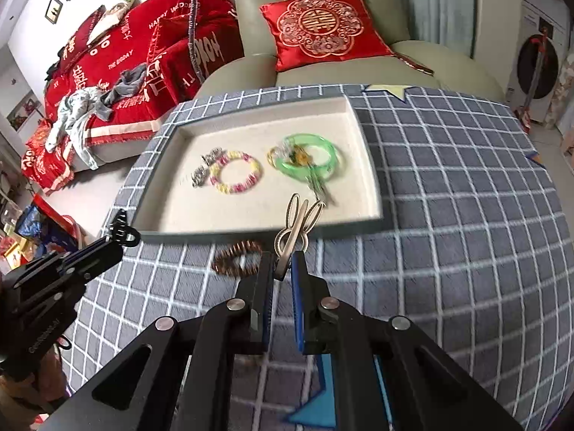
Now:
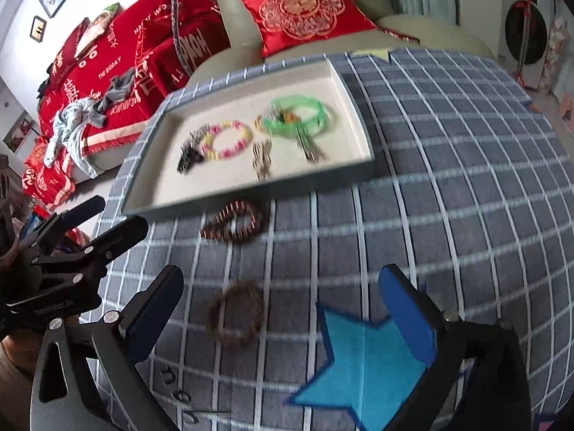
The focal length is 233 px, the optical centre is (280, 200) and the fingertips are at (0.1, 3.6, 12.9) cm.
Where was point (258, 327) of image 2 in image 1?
[260, 356]
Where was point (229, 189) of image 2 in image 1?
[240, 230]
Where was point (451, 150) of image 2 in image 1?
[453, 207]
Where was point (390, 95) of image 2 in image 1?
[401, 139]
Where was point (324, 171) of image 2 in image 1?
[334, 225]
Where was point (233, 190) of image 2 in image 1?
[244, 231]
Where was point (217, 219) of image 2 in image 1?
[227, 253]
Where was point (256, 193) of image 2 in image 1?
[266, 235]
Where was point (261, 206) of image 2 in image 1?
[269, 245]
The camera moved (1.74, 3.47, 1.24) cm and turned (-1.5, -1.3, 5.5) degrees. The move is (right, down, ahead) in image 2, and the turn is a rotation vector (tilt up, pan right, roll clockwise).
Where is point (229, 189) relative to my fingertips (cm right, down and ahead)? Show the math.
In image 1: (240, 230)
Lens distortion: small
Corrected for the turn = (240, 230) rotated by (1.5, 1.3, -5.5) degrees = (248, 227)
Shift in y = 227 - 189 = 38 px
Pixels from centre = 227 - 200 = 27 px
Depth = (focal length * move down - pixels from centre * move ahead) / shift = (233 * 3.47 - 27 * 1.24) / 38 = (808.51 - 33.48) / 38 = 775.03 / 38 = 20.4 cm
Right of the camera = (x - centre x) * depth / focal length = (229 - 280) * 20.4 / 233 = -4.5 cm
Down from the camera = (y - centre y) * depth / focal length = (189 - 200) * 20.4 / 233 = -1.0 cm
From the fingertips = (right, down, depth) - fingertips = (-4.5, -1.0, 20.4) - (0.1, 3.6, 12.9) = (-4.6, -4.6, 7.5) cm
Would closing now pinch that exact spot? no
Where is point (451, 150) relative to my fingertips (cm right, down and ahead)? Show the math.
In image 1: (453, 207)
Lens distortion: too large to triangulate
Depth ~ 19.1 cm
Right of the camera ~ 18.1 cm
Down from the camera ~ -5.3 cm
From the fingertips = (right, down, depth) - fingertips = (18.1, -5.3, 19.1) - (0.1, 3.6, 12.9) = (18.0, -8.9, 6.2) cm
Would closing now pinch that exact spot? no
